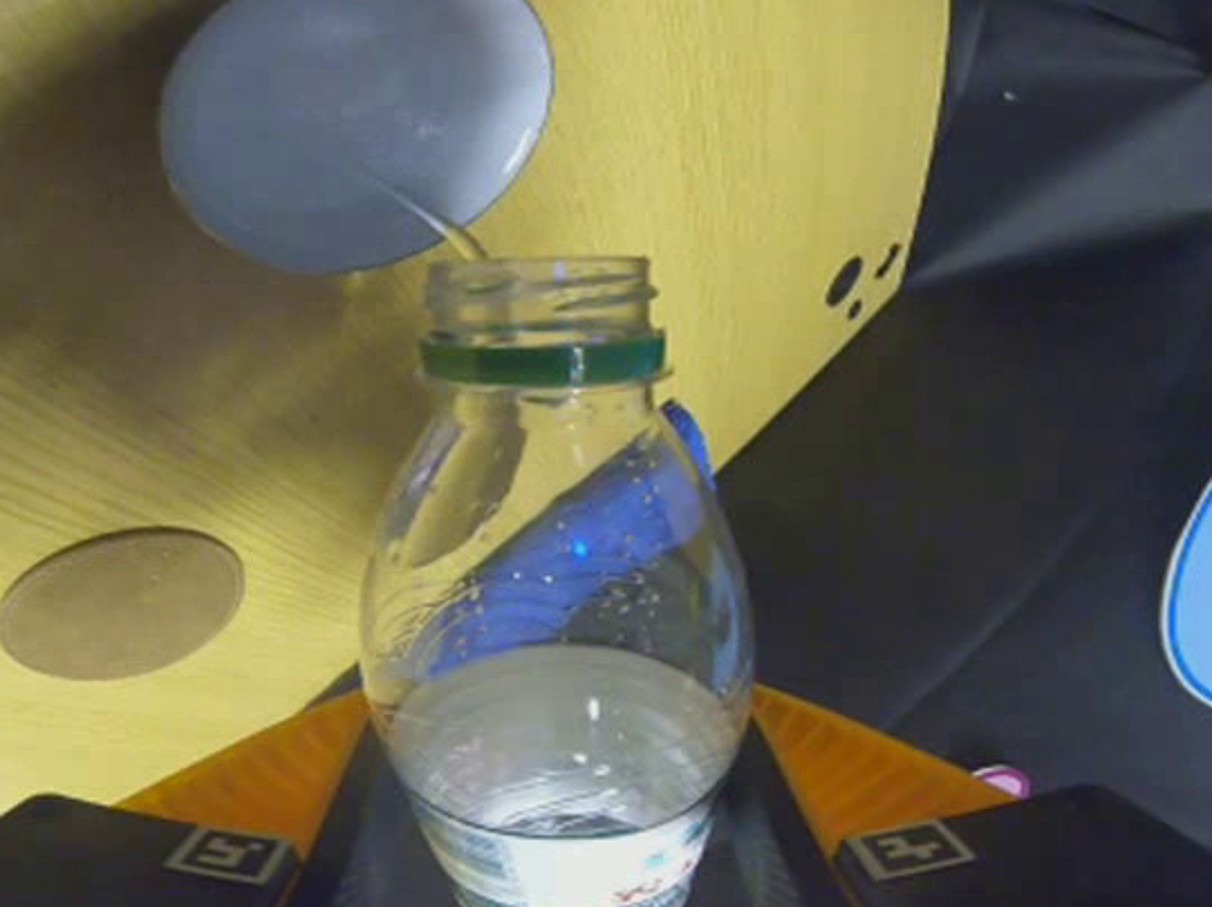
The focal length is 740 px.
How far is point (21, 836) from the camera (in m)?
0.065
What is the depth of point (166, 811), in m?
0.087
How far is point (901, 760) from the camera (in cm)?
10.2
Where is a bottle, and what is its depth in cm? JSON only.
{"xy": [549, 630], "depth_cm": 9.5}
